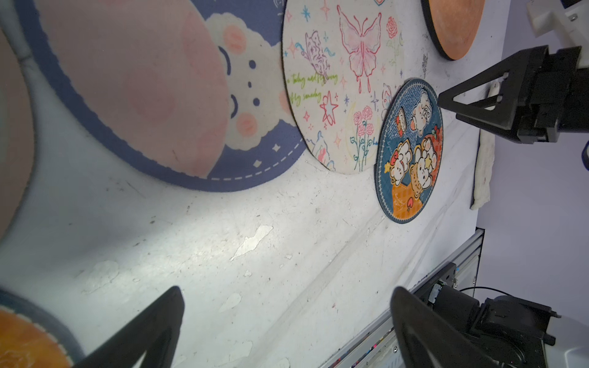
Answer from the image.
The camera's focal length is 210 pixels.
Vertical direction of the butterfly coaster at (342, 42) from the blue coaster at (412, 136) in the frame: up
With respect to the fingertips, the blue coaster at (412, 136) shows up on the right side of the frame.
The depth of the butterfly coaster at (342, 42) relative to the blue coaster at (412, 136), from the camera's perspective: closer.
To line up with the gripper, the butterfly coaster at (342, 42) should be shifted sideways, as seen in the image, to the left.
